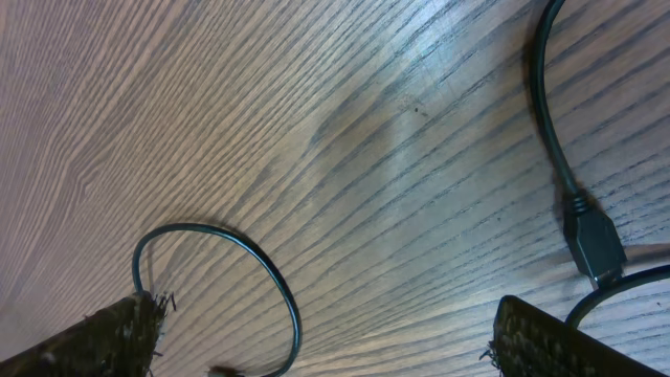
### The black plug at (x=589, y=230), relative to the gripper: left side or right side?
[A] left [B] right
B

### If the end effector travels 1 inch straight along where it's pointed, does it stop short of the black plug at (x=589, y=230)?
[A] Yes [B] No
A

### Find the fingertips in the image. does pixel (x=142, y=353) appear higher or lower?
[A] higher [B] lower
B

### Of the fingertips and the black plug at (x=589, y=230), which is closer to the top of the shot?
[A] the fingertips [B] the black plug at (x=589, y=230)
B

